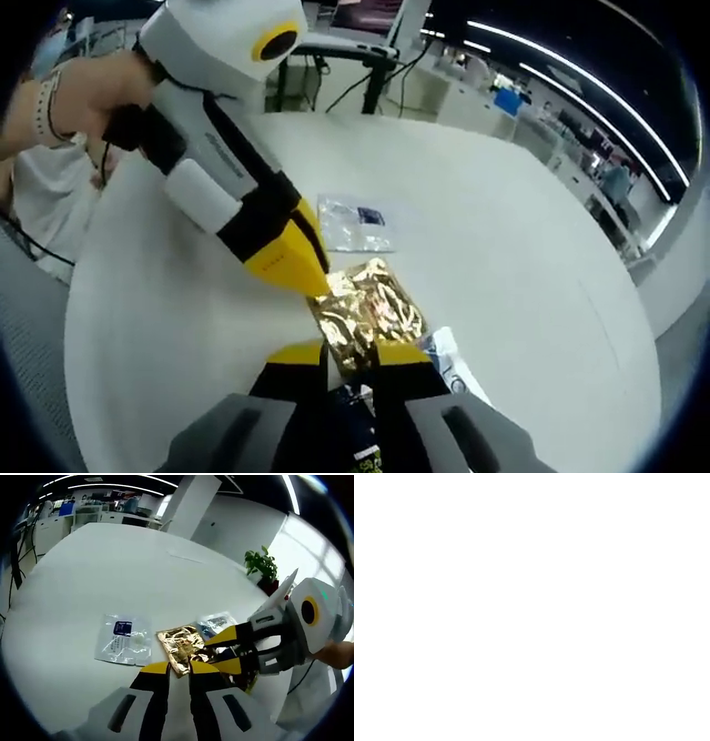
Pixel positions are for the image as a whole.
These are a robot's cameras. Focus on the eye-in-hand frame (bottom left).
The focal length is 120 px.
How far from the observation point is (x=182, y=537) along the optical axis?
8.581 feet

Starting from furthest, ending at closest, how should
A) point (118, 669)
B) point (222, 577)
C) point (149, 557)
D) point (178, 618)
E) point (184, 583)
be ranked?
point (222, 577), point (149, 557), point (184, 583), point (178, 618), point (118, 669)

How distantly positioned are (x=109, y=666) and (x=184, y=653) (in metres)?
0.091

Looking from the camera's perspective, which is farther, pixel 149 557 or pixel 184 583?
pixel 149 557

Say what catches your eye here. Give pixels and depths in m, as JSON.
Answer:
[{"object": "potted plant", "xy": [261, 564], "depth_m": 0.758}, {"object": "white table", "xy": [110, 569], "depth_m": 0.204}, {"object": "crumpled gold foil sachet", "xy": [179, 644], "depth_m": 0.149}, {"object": "blue label", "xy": [123, 628], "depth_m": 0.132}]

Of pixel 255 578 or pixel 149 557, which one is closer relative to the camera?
pixel 149 557

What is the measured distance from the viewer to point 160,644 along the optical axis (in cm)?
13.9

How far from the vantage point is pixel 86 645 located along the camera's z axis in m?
0.095

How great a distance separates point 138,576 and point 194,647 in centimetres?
17.3

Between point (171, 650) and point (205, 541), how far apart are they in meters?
3.504

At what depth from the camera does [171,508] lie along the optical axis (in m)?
2.092

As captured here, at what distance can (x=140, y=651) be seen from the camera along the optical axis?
0.122 metres

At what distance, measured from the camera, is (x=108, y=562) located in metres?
0.219

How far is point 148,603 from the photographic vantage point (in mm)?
183

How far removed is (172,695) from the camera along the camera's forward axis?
9.8 cm

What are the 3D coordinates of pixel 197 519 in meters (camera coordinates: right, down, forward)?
(0.447, -2.212, 2.293)

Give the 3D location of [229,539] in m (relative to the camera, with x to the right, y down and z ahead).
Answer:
(1.265, -1.702, 2.377)

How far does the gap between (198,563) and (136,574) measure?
0.316 m
